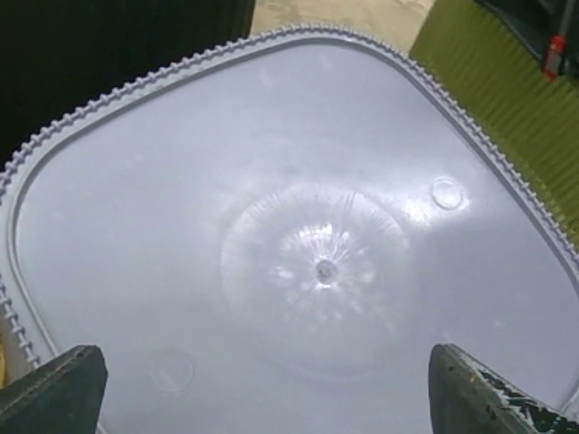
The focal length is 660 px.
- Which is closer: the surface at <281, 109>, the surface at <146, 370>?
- The surface at <146, 370>.
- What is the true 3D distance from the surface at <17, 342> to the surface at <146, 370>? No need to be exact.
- 4 centimetres.
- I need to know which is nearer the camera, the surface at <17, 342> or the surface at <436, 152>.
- The surface at <17, 342>.
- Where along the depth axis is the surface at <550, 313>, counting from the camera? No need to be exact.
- 25 centimetres.
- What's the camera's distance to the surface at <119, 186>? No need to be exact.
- 23 centimetres.
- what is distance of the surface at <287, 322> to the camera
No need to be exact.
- 23 centimetres.
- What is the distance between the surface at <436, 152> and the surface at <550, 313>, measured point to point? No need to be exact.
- 8 centimetres.
